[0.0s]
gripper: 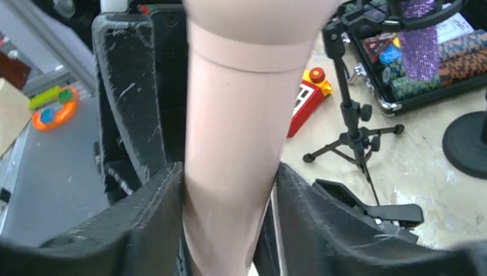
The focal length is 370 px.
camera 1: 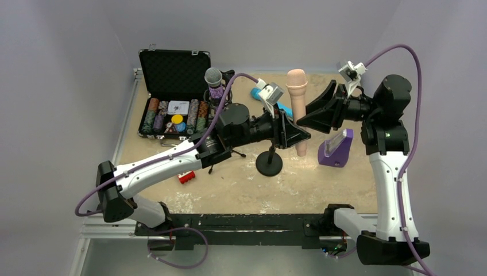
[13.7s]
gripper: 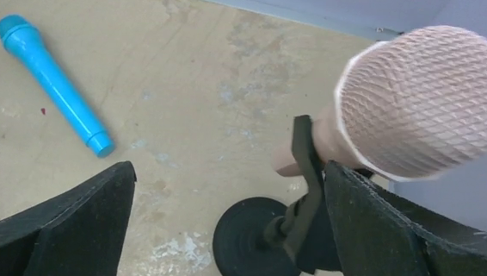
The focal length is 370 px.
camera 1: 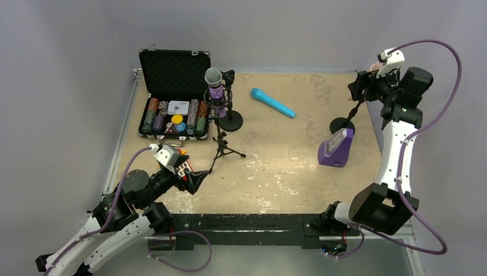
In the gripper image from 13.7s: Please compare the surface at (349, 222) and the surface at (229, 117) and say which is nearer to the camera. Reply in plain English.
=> the surface at (349, 222)
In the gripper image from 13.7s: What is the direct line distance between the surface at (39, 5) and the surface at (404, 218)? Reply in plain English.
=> It's about 0.608 m.
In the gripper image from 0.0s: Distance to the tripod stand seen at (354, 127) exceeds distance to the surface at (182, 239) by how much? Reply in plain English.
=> Around 0.343 m deeper.
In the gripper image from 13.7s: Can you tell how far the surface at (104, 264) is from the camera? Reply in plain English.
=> The depth is 0.109 m.
